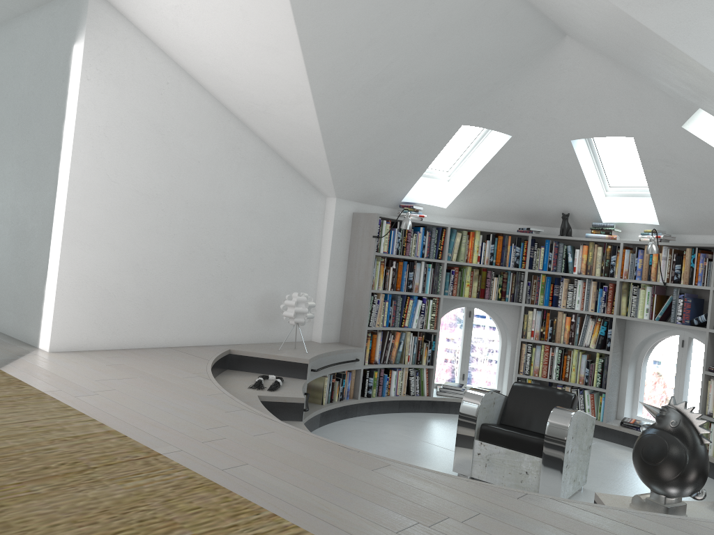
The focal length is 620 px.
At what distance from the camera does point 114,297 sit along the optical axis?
15.3 feet

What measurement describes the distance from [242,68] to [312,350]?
2.55 m

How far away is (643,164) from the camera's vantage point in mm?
5739

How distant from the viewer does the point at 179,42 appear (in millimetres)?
4647

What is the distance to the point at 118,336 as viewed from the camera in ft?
15.5

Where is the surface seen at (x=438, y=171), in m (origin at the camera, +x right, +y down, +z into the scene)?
(0.91, -0.86, 6.84)

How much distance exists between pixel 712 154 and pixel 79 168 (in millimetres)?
4926

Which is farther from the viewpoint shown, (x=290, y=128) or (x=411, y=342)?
(x=411, y=342)

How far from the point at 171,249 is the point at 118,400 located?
195 centimetres

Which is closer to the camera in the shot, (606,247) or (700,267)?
(700,267)

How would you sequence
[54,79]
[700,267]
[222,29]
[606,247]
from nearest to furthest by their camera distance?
[222,29] → [54,79] → [700,267] → [606,247]

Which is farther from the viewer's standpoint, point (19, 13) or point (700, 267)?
point (700, 267)

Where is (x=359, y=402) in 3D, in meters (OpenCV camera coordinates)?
(0.02, 1.54, 6.20)

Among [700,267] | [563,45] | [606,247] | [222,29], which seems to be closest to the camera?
[222,29]

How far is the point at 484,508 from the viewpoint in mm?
2304

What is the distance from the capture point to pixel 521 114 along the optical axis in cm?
574

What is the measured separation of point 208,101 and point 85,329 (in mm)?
2080

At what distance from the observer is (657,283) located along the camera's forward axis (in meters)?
6.06

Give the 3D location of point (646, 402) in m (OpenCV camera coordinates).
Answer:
(11.79, 6.24, 25.15)

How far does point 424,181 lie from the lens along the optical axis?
22.4ft

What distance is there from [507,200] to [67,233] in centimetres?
445

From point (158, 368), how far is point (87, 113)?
6.21 ft

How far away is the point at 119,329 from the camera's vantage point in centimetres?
472
